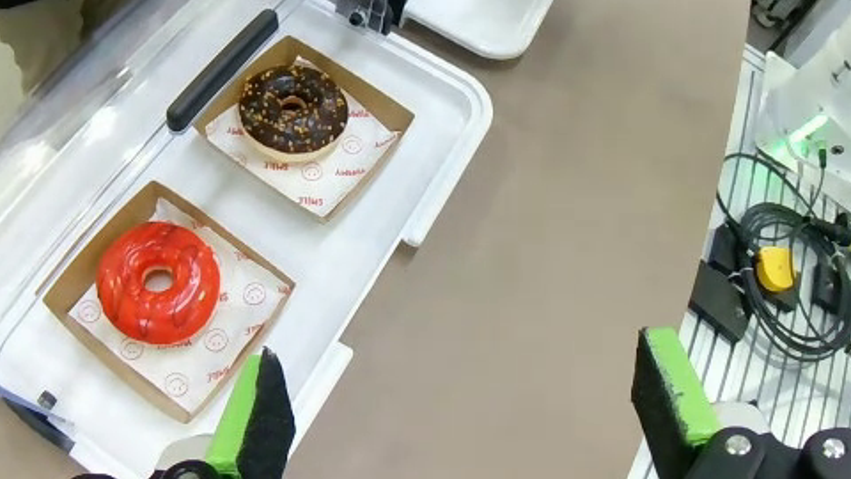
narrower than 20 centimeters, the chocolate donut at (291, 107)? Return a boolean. True
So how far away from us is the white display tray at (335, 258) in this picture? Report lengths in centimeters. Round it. 50 centimeters
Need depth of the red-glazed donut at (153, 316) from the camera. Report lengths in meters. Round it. 0.42 meters
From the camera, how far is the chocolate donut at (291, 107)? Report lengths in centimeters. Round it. 53 centimeters
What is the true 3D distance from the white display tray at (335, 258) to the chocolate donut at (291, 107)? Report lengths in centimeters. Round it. 13 centimeters
